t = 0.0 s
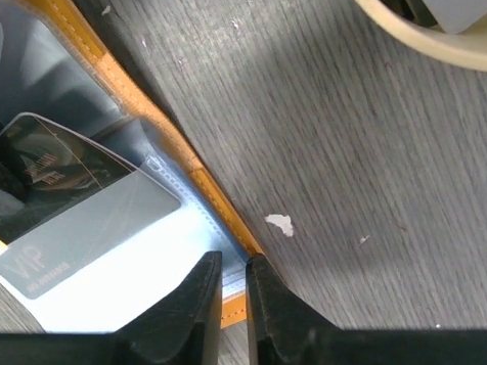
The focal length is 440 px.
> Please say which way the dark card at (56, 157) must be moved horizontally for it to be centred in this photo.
right
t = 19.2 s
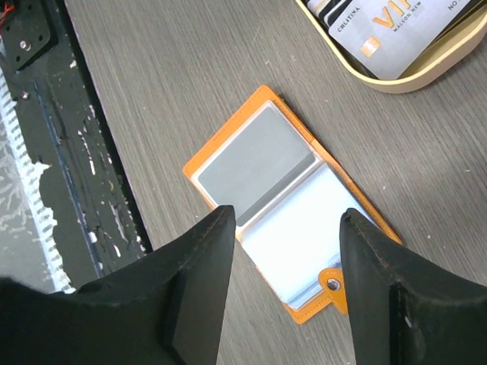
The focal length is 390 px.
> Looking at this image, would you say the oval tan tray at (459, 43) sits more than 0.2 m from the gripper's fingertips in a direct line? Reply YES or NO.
NO
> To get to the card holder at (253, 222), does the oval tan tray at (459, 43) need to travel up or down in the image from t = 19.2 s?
down
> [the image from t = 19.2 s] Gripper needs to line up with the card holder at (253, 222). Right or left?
left
